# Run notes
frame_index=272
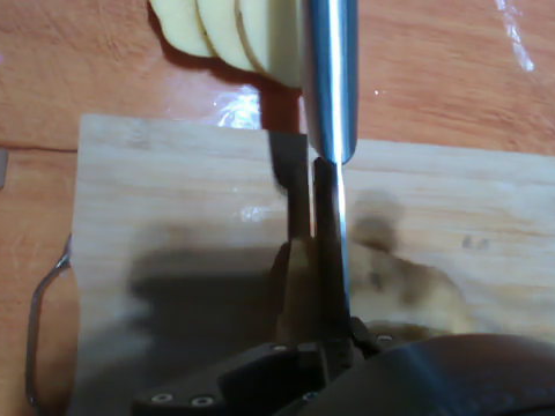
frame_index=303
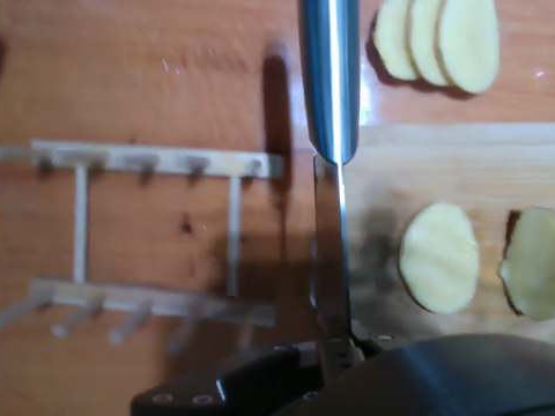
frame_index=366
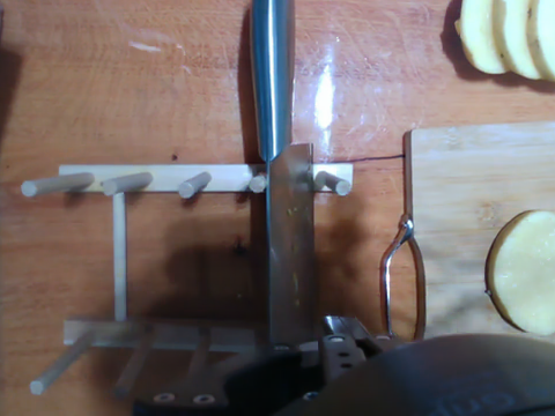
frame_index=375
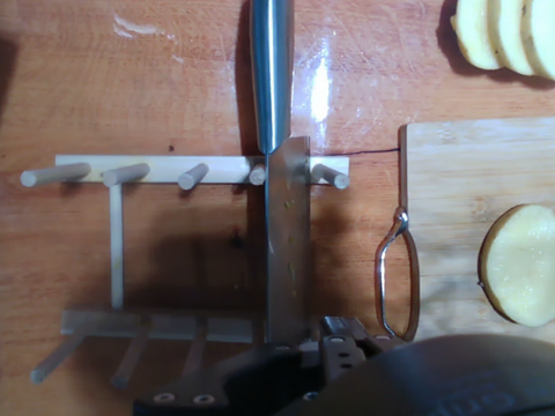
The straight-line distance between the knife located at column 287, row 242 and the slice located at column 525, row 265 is 17.9 cm.
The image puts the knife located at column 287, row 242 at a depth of 32.9 cm.
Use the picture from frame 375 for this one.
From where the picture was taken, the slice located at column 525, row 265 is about 38.2 cm away.
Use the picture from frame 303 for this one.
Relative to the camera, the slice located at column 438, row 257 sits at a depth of 42.5 cm.
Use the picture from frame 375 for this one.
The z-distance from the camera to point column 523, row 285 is 38.4 cm.
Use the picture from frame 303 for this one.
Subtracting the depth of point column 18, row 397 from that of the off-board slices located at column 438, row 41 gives -6.7 cm.
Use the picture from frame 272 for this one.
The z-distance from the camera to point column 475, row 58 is 30.8 cm.
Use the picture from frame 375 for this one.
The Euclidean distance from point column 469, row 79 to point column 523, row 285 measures 15.4 cm.
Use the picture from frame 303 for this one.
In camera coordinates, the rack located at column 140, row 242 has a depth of 45.2 cm.
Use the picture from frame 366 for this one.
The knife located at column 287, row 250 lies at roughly 31.2 cm from the camera.
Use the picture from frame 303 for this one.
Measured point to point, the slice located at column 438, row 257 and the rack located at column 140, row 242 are 25.0 cm apart.
